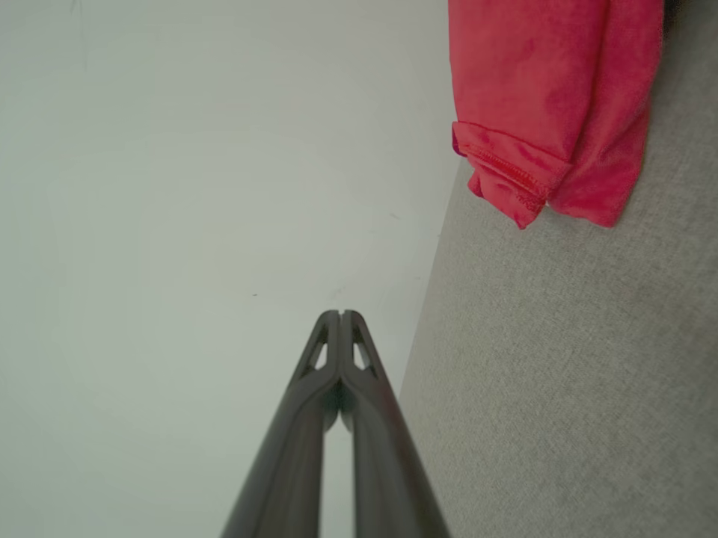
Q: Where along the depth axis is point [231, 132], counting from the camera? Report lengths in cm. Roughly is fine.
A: Roughly 47 cm.
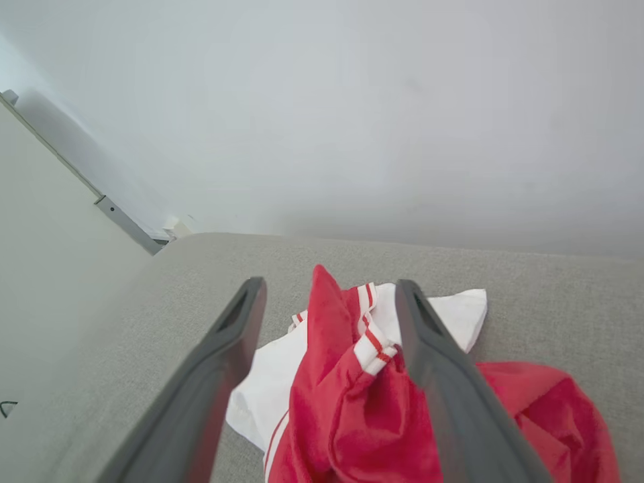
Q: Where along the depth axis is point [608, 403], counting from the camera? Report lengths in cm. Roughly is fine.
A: Roughly 16 cm.
